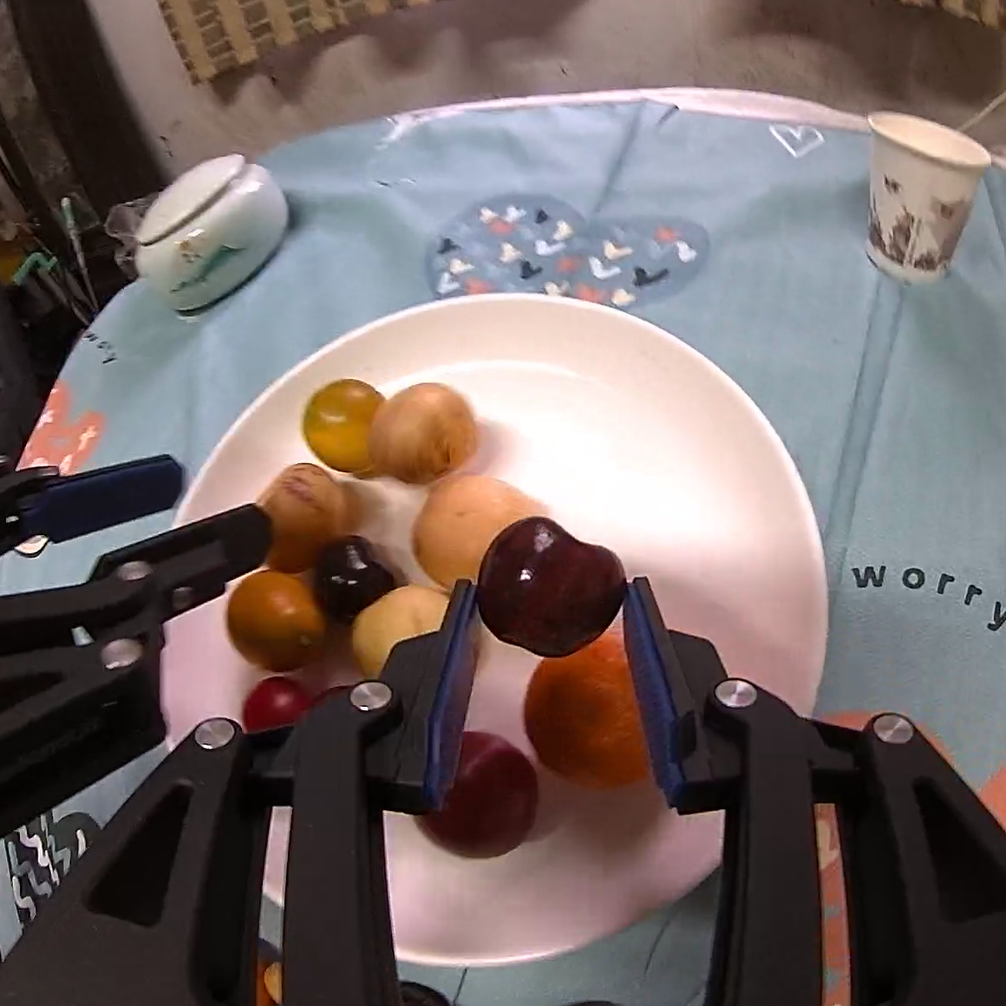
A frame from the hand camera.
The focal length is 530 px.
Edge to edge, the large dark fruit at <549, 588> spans 1.2 inches.
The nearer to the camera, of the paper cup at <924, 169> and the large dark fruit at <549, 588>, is the large dark fruit.
